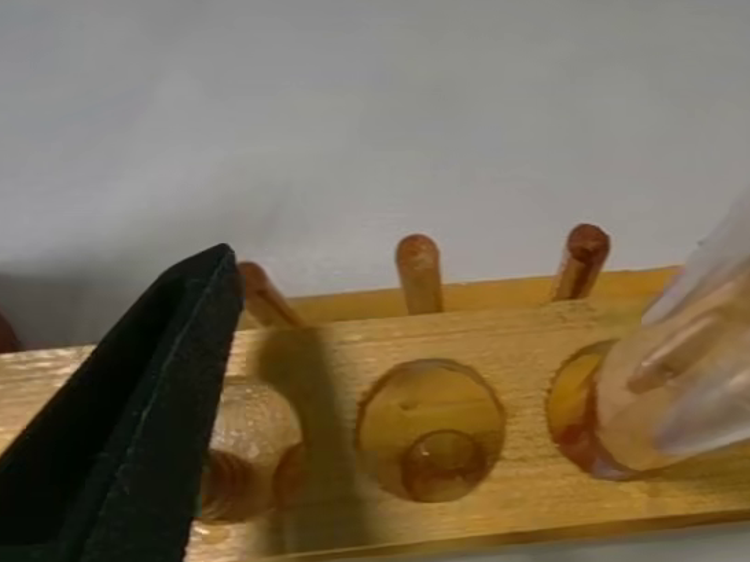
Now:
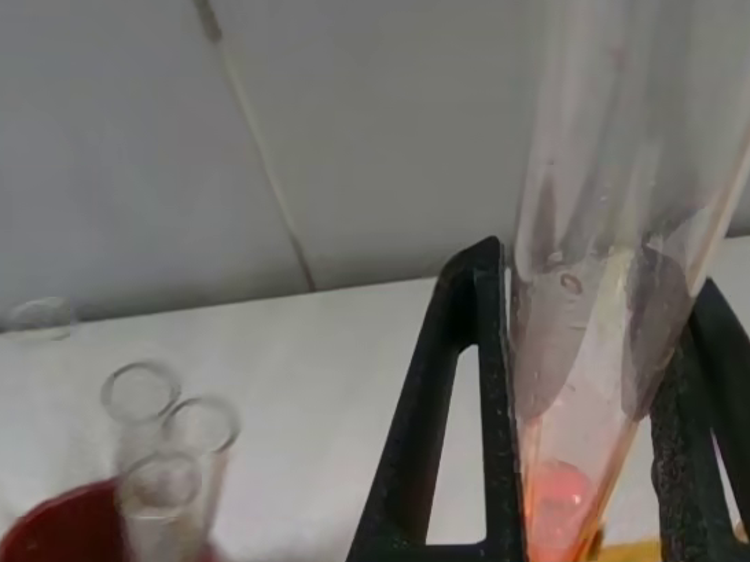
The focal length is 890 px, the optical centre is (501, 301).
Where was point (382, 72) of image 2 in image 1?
out of view
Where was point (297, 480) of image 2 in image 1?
[96, 138]
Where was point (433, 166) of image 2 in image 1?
out of view
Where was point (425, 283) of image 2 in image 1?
out of view
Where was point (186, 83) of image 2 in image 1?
out of view
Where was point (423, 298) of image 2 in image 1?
out of view
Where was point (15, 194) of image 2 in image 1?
out of view
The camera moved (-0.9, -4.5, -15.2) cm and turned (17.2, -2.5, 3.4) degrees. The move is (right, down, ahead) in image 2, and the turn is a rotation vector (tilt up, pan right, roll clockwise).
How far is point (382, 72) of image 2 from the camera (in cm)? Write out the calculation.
In image 1: out of view, so can't triangulate
Depth by eye ≈ 36.1 cm
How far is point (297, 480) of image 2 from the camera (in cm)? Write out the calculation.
In image 1: (96, 138)
Lens distortion: small
Without the rotation = (96, 138) rotated by (-17.2, 2.5, -3.4) degrees = (143, 431)
Shift in x = 143 - 297 = -154 px
Pixels from centre = 143 - 501 = -358 px
Depth = (focal length · move right - pixels from centre · move ahead) / shift = (890 · (-0.9) - (-358) · (-15.2)) / (-154) = (-801 - 5441.6) / (-154) = -6242.6 / (-154) = 40.5 cm
